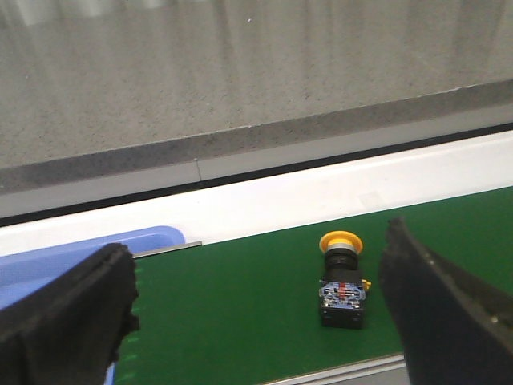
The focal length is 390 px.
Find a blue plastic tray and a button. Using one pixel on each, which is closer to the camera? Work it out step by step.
Blue plastic tray: pixel (71, 253), depth ≈ 46.2 cm
Button: pixel (344, 280), depth ≈ 32.8 cm
Comparison: 32.8 < 46.2
Closer to the camera: button
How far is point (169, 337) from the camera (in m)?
0.33
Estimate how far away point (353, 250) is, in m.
0.36
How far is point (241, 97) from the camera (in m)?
0.60
